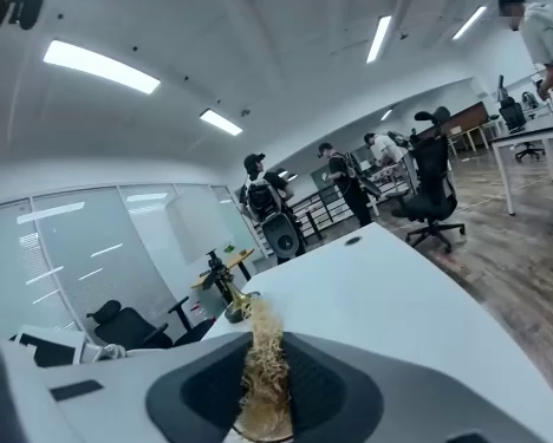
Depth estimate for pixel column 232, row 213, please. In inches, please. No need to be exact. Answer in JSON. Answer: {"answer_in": 173}
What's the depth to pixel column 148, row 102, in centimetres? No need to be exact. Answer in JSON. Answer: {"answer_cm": 232}
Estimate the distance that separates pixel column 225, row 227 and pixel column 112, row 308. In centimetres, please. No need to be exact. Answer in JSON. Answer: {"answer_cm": 157}
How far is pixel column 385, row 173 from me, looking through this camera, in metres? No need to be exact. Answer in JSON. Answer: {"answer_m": 3.21}
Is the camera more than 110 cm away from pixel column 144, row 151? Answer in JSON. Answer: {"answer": true}
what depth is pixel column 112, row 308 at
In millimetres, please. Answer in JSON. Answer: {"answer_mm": 1086}
